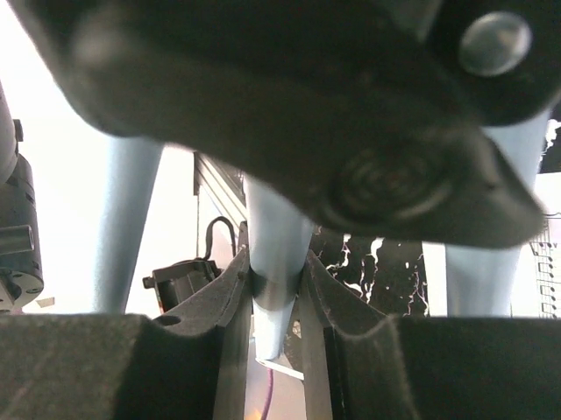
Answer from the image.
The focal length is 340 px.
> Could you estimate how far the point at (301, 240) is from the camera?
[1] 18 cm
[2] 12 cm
2
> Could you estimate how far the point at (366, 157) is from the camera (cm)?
6 cm
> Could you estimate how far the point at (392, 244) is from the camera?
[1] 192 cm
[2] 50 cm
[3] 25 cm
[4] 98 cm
3
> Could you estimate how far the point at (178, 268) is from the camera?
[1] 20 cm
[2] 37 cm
2
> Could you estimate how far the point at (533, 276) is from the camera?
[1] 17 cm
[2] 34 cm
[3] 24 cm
1
